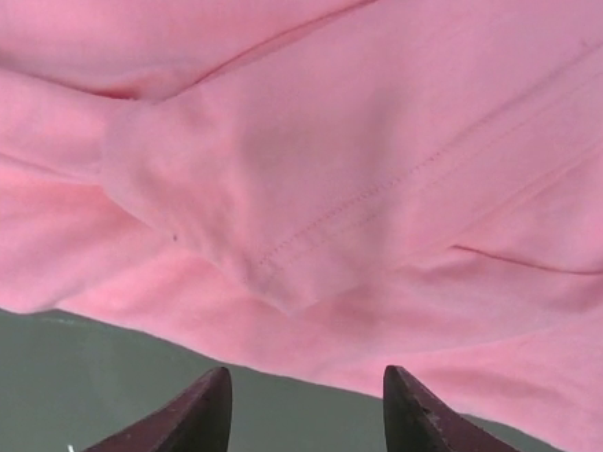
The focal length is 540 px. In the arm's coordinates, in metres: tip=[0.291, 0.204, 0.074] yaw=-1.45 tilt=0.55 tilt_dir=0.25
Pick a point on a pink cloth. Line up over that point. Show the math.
Pink cloth: pixel (477, 179)
Spot straight below the gripper: (319, 313)
Gap right in the image ≈ 0.050 m
Gap up in the image ≈ 0.050 m
Image right, in the arm's axes = (cos(yaw), sin(yaw)) = (cos(-1.45), sin(-1.45)) = (0.121, -0.993)
Image up, in the arm's axes = (-sin(yaw), cos(yaw)) = (0.993, 0.121)
Move = gap right × image right + gap up × image up = 0.050 × (0.121, -0.993) + 0.050 × (0.993, 0.121) = (0.056, -0.044) m
New position = tip + move = (0.291, 0.204) + (0.056, -0.044) = (0.347, 0.160) m
Length of the move = √(0.056² + (-0.044)²) = 0.071 m
Lined up before moving (within 0.02 m)? 0.071 ≥ 0.02, so no
